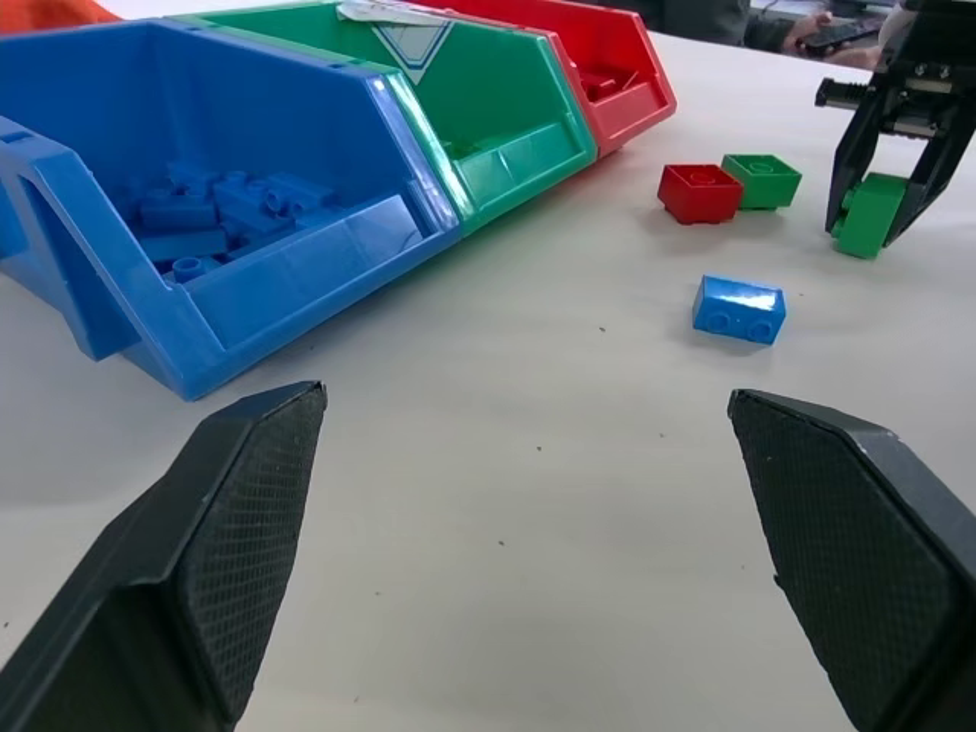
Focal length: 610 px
What's the physical length of the blue block near (734,308)? Use millimeters. -> 34 mm
